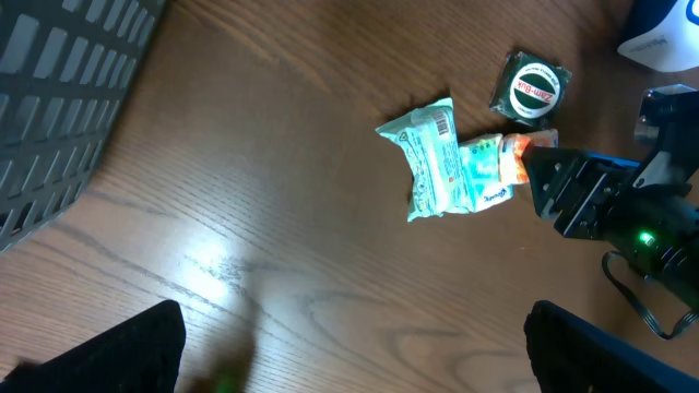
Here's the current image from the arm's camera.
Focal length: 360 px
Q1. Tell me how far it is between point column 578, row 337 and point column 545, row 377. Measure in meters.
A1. 0.019 meters

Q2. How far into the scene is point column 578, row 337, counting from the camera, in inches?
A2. 3.0 inches

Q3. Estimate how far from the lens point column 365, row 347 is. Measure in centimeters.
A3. 42.1 centimeters

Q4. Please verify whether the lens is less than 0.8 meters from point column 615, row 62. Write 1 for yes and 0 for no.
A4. 1

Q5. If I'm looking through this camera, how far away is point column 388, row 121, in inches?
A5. 14.7 inches

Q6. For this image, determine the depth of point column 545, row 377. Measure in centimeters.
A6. 8.8 centimeters

